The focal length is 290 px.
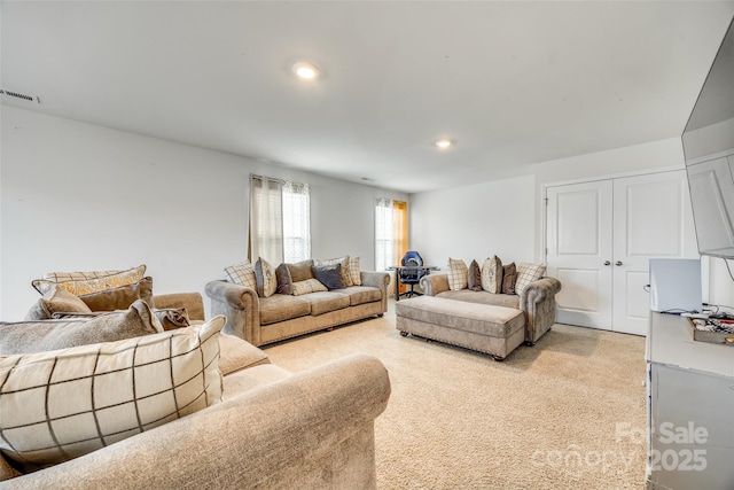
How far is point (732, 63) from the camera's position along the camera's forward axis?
3.25ft

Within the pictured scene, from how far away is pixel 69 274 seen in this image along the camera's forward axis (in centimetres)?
187

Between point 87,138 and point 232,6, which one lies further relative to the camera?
point 87,138

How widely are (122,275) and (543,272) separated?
412cm

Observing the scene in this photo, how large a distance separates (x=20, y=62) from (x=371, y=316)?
3.92m

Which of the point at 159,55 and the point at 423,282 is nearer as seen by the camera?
the point at 159,55

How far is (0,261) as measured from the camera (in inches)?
94.0

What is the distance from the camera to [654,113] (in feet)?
8.27

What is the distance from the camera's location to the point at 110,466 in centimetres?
51

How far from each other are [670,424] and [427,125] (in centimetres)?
256

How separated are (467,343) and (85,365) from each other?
108 inches

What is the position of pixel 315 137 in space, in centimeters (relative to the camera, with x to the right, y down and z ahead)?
(-55, -115, 306)

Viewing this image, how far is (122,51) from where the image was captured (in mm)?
1731

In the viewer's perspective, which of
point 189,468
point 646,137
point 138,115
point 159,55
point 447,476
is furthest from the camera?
point 646,137

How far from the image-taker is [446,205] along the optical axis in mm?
5762

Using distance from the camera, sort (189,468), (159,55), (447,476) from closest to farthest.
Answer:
1. (189,468)
2. (447,476)
3. (159,55)

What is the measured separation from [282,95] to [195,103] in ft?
2.55

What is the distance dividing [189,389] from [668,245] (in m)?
4.49

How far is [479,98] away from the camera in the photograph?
2.27m

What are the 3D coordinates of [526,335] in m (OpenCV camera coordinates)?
(1.64, 0.93, 2.94)

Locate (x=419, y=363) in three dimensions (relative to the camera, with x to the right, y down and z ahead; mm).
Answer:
(468, 1060, 2568)

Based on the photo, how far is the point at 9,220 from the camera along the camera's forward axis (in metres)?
2.42

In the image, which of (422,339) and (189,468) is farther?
(422,339)
